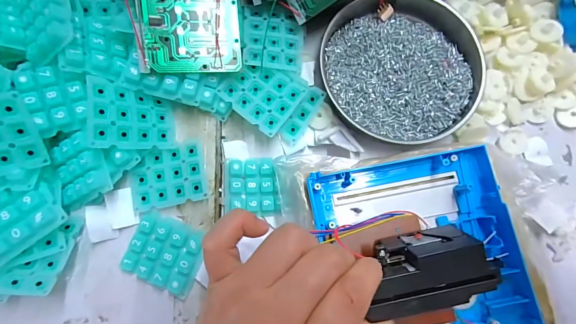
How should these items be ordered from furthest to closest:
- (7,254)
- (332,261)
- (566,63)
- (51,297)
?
(566,63), (51,297), (7,254), (332,261)

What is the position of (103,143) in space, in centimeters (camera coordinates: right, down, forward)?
(-12.9, -1.3, 21.1)

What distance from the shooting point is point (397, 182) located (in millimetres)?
233

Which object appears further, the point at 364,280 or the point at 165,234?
the point at 165,234

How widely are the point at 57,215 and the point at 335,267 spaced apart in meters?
0.19

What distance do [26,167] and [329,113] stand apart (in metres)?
0.22

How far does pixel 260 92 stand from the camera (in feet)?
0.83

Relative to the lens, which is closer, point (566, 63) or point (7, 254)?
point (7, 254)

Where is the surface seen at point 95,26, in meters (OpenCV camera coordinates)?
(-0.144, -0.102, 0.226)

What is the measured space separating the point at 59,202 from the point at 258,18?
0.21 metres

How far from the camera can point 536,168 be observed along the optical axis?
0.819 feet

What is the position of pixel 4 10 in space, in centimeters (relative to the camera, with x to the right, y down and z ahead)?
(-20.9, -11.2, 22.3)

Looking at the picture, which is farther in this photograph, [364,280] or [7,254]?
[7,254]

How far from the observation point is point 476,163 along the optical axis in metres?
0.22

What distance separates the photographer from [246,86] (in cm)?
25.1

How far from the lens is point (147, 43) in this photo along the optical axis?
217mm

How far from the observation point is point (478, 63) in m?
0.26

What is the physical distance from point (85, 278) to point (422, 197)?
0.27m

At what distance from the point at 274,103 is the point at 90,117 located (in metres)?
0.13

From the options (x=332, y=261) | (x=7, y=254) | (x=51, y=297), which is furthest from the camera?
(x=51, y=297)

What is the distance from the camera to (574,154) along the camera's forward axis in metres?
0.27

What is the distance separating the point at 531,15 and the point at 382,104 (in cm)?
15.5

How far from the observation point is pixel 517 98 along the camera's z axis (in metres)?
0.27
